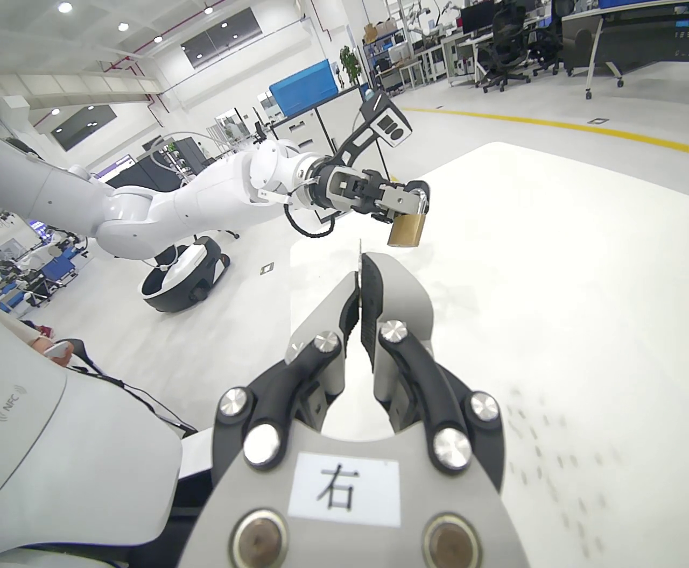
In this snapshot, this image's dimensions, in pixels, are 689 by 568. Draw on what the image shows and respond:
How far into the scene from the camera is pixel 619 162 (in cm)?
141.4

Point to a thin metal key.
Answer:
(360, 260)

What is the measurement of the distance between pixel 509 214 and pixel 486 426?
1.422ft

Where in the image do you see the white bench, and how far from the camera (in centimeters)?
[564,242], 32.8 centimeters

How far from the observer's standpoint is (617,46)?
1.93m

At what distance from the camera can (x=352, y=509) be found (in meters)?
0.05

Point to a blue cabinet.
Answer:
(303, 89)

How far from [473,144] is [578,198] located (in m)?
2.50

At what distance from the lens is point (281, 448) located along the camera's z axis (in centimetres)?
5.7

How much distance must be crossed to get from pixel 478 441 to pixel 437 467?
16 mm

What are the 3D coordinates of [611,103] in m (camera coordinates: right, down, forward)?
(2.149, -1.369, 1.957)

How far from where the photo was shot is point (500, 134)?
7.880ft

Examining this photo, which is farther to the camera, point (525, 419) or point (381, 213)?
point (381, 213)

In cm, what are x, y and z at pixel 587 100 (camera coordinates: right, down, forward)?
(212.3, -151.5, 216.7)

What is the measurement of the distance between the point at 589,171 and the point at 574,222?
5.48 inches

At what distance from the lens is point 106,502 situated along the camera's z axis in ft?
0.84

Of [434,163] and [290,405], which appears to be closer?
[290,405]

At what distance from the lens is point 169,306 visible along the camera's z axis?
222.4 cm

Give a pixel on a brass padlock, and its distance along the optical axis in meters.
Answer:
[408,228], 0.273 meters

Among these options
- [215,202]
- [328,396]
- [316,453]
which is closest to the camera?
[316,453]

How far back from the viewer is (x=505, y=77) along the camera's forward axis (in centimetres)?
352.0
